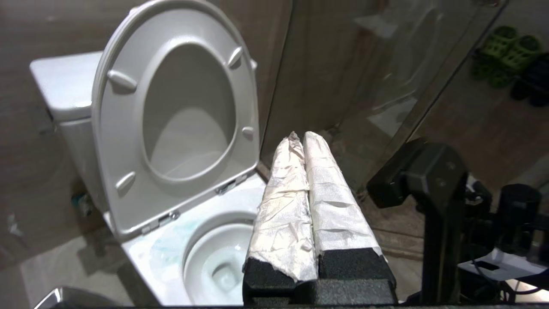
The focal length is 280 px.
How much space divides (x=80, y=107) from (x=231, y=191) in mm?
423

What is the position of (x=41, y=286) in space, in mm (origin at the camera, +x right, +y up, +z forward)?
(-774, -419, 925)

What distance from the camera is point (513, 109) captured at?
143.5 centimetres

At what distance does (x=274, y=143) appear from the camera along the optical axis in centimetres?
133.8

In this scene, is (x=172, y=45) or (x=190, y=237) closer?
(x=172, y=45)

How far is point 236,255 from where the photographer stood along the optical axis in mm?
816

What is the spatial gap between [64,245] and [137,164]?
724 mm

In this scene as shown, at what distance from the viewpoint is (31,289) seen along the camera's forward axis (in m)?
0.897

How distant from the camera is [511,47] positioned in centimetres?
133.3

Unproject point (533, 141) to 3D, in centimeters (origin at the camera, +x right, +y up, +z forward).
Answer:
(133.2, 9.5, 142.0)

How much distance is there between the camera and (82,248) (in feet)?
3.323

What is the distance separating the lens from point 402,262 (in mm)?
1177

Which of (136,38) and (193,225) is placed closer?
(136,38)

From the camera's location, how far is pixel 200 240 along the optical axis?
723 mm

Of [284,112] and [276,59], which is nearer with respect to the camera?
[276,59]

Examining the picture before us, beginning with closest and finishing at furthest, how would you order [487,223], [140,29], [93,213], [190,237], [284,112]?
[140,29]
[487,223]
[190,237]
[93,213]
[284,112]

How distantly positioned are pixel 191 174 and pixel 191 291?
0.871 ft

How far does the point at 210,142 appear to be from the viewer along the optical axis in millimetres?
671

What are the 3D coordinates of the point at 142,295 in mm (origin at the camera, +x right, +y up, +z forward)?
(-454, -465, 959)

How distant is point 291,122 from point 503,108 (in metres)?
1.150

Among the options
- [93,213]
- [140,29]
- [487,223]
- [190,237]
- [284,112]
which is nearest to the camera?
[140,29]

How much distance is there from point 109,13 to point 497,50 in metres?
1.681

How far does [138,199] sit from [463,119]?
179.5cm
